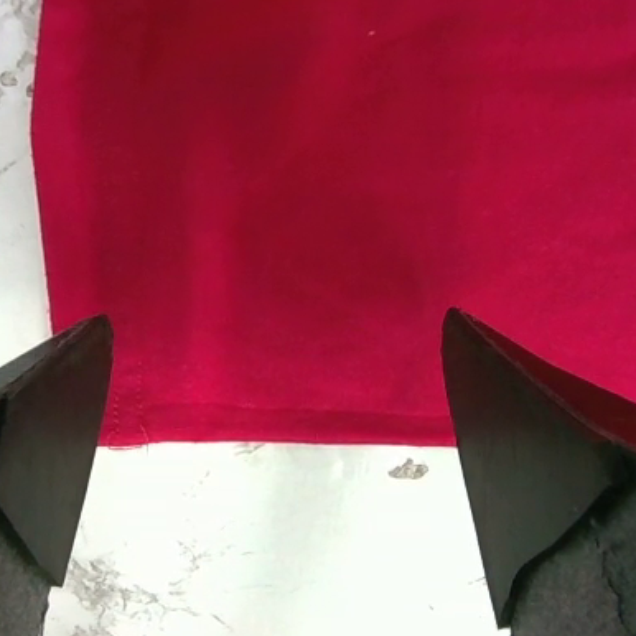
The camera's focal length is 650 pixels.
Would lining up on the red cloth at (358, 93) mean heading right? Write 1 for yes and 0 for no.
1
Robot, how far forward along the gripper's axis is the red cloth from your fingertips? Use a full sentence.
Ignoring sideways offset, the red cloth is ahead of the fingertips along the tool axis by 33 mm.
